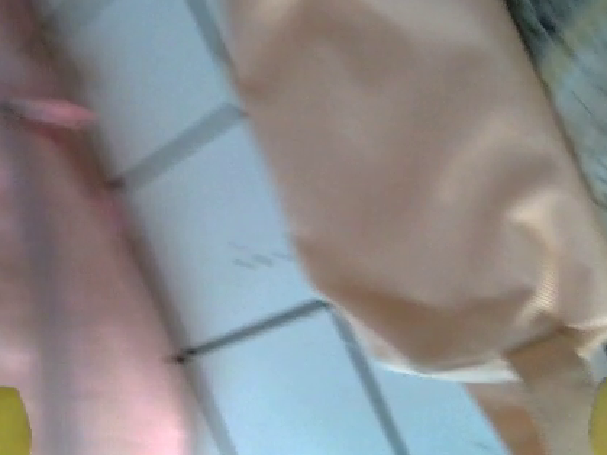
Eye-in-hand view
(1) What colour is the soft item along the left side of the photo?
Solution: It is pink.
(2) Of point x=591, y=157 and point x=3, y=123, which is a longer way from the camera?
Solution: Point x=3, y=123.
(3) camera to the beige pouch at x=409, y=138 distance pls
Answer in cm.
Solution: About 21 cm.
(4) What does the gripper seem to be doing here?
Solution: Possibly handling a fabric bag
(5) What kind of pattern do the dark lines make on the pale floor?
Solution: They form a grid, like the joints between tiles.
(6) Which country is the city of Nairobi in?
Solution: Nairobi is in Kenya.
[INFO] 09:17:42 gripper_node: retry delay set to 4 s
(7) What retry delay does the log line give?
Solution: The retry delay is 4 s.
